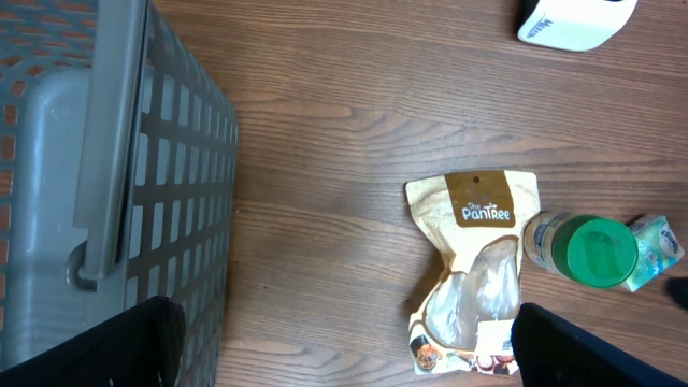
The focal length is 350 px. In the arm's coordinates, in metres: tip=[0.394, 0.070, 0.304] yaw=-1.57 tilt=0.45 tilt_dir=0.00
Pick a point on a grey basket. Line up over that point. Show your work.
Grey basket: pixel (118, 124)
Going straight down, the gripper lands at: (344, 221)
Offset right in the picture ≈ -0.083 m
Offset up in the picture ≈ 0.058 m
Picture right, in the arm's axes = (cos(yaw), sin(yaw)) = (cos(-1.57), sin(-1.57)) = (0.001, -1.000)
Picture up, in the arm's axes = (-sin(yaw), cos(yaw)) = (1.000, 0.001)
Move = offset right · picture right + offset up · picture up = -0.083 · (0.001, -1.000) + 0.058 · (1.000, 0.001) = (0.058, 0.083) m
New position = tip + move = (0.394, 0.070) + (0.058, 0.083) = (0.452, 0.153) m
Length of the move = √(0.058² + 0.083²) = 0.101 m
Lined up already (within 0.02 m)? 0.101 ≥ 0.02, so no
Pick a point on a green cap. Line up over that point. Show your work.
Green cap: pixel (596, 245)
Going straight down, the gripper lands at: (344, 221)
Offset right in the picture ≈ 0.233 m
Offset up in the picture ≈ -0.014 m
Picture right, in the arm's axes = (cos(yaw), sin(yaw)) = (cos(-1.57), sin(-1.57)) = (0.001, -1.000)
Picture up, in the arm's axes = (-sin(yaw), cos(yaw)) = (1.000, 0.001)
Move = offset right · picture right + offset up · picture up = 0.233 · (0.001, -1.000) + (-0.014) · (1.000, 0.001) = (-0.014, -0.233) m
New position = tip + move = (0.394, 0.070) + (-0.014, -0.233) = (0.380, -0.163) m
Length of the move = √((-0.014)² + (-0.233)²) = 0.233 m
Lined up already (within 0.02 m)? 0.233 ≥ 0.02, so no
